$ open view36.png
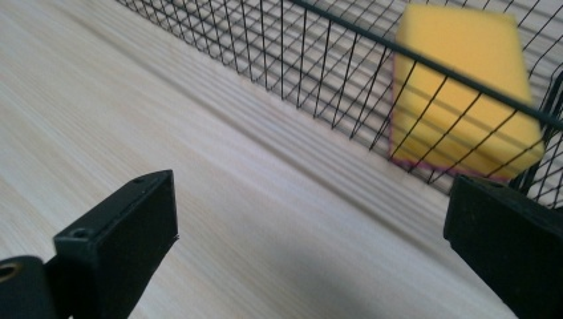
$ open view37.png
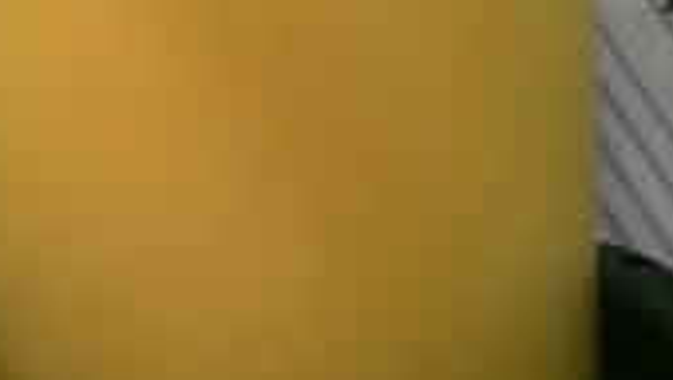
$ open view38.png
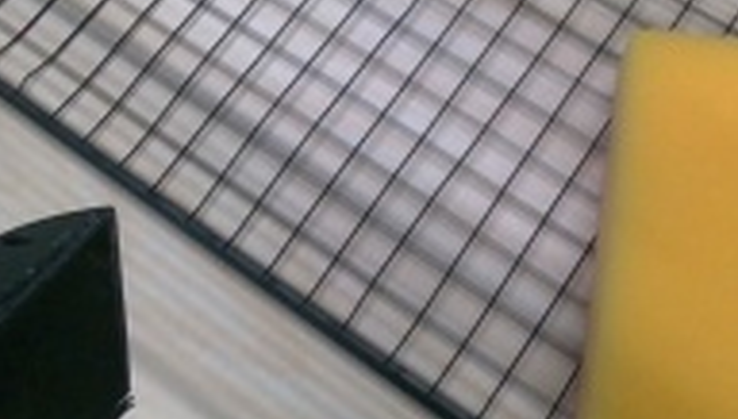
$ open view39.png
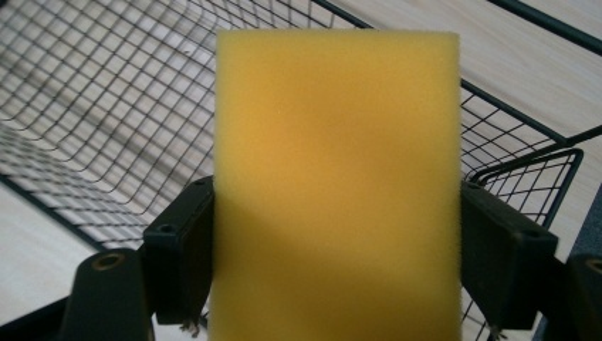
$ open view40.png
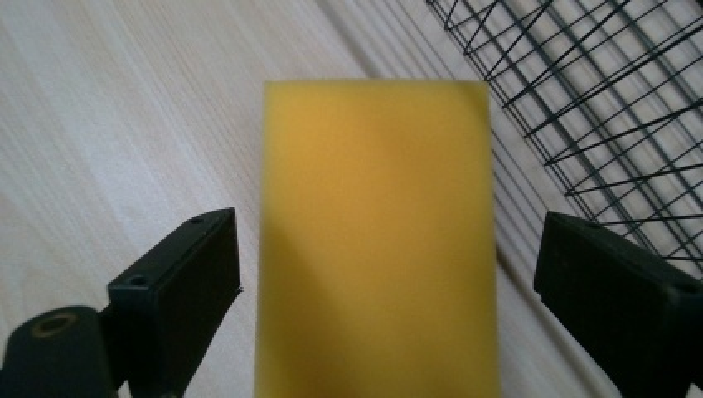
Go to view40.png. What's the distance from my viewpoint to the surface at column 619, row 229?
Around 13.4 cm

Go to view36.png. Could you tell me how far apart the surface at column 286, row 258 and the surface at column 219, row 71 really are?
Around 13.9 cm

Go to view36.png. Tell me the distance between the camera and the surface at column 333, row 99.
Around 19.7 cm

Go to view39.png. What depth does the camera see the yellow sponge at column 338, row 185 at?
Around 8.0 cm

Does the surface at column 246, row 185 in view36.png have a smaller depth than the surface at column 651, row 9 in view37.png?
Nope

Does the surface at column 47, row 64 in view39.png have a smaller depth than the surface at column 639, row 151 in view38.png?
Nope

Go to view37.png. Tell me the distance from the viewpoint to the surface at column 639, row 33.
Around 13.3 cm

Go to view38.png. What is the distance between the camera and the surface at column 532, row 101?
Around 22.5 cm

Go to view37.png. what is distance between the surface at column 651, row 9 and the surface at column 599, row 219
Around 3.1 cm

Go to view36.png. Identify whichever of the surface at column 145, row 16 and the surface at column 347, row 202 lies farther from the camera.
The surface at column 145, row 16

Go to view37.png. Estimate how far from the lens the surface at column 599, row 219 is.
Around 12.9 cm

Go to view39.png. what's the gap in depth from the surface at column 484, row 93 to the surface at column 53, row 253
Around 6.1 cm

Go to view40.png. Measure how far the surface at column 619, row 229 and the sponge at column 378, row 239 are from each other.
Around 9.9 cm

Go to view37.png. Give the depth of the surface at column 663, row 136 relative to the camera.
Around 13.3 cm

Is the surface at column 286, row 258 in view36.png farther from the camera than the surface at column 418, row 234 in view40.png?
Yep

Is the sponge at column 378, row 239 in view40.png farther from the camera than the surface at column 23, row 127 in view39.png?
Nope

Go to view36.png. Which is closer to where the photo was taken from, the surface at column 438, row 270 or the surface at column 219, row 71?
The surface at column 438, row 270

